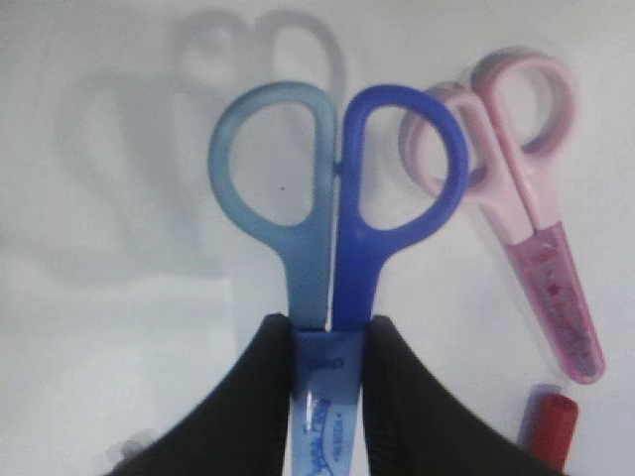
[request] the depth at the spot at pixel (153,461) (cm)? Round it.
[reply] It's 6 centimetres away.
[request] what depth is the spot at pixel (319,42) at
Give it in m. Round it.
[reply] It's about 0.14 metres away.
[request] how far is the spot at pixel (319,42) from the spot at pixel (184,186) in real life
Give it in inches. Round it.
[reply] Best guess: 2 inches.
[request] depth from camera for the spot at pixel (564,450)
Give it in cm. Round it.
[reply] Estimated at 18 centimetres.
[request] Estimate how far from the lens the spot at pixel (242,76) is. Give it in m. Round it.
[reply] Its depth is about 0.14 metres.
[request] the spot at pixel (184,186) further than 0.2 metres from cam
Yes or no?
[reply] no
